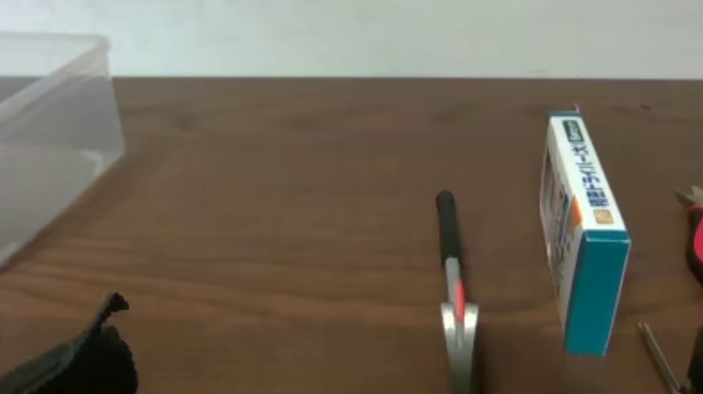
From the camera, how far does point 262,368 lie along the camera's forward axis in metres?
0.312

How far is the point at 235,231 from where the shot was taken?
409mm

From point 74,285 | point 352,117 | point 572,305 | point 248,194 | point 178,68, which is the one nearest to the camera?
point 572,305

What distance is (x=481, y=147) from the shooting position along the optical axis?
0.481 meters

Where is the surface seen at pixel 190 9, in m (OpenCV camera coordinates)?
(-0.162, -0.192, 0.598)

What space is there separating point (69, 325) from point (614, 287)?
11.68 inches

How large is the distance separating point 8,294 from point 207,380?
15.3cm

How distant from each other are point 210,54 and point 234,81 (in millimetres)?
37

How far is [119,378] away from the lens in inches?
3.87

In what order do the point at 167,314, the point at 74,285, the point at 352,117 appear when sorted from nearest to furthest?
the point at 167,314 < the point at 74,285 < the point at 352,117

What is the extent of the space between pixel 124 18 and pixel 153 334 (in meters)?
0.400

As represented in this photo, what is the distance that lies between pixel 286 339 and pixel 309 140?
0.223 meters

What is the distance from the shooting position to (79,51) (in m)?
0.458

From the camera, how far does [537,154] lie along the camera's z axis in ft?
1.523

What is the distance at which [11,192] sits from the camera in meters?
0.385

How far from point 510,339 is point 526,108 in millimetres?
287

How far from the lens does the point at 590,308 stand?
0.283m

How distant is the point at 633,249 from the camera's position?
14.21 inches

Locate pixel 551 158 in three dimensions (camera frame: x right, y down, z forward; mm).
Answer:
(121, -23, 342)

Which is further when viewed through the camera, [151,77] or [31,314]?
[151,77]

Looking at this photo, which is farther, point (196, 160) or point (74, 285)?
point (196, 160)

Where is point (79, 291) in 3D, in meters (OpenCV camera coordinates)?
(-0.163, 0.056, 0.371)

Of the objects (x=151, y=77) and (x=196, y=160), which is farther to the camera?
(x=151, y=77)
